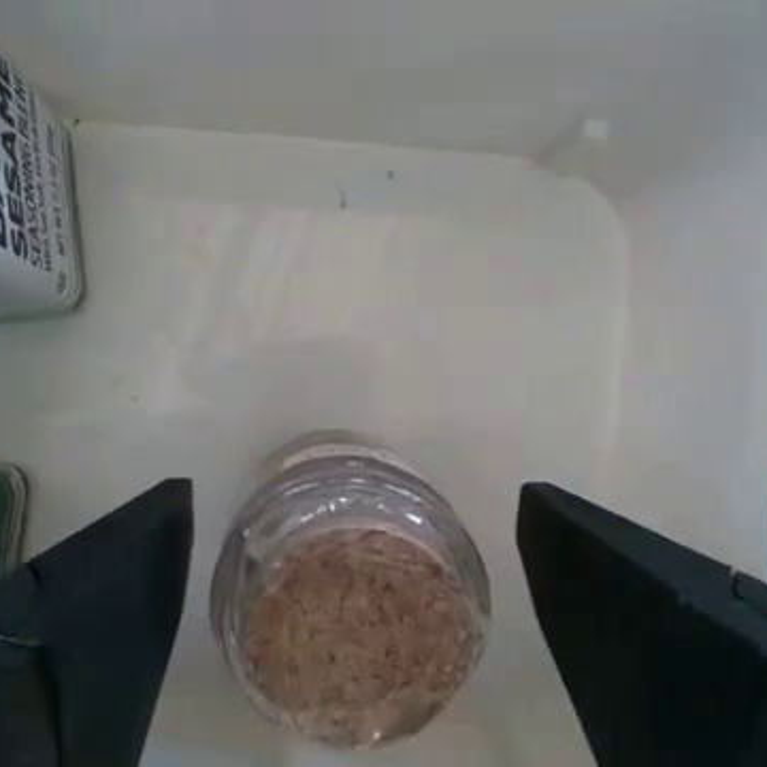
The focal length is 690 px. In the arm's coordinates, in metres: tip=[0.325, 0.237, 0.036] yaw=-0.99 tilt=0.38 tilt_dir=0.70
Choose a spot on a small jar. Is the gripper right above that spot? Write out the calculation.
Small jar: at (352, 593)
Spot straight below the gripper: (353, 510)
Offset right in the image ≈ -0.001 m
Offset up in the image ≈ -0.007 m
Image right, in the arm's axes = (cos(yaw), sin(yaw)) = (cos(-0.99), sin(-0.99)) = (0.549, -0.836)
Image up, in the arm's axes = (-sin(yaw), cos(yaw)) = (0.836, 0.549)
Move = offset right × image right + offset up × image up = -0.001 × (0.549, -0.836) + (-0.007) × (0.836, 0.549) = (-0.006, -0.003) m
Target = tip + move = (0.325, 0.237) + (-0.006, -0.003) = (0.319, 0.234) m
Length of the move = √((-0.006)² + (-0.003)²) = 0.007 m
Lined up (within 0.02 m)? 0.007 < 0.02, so yes
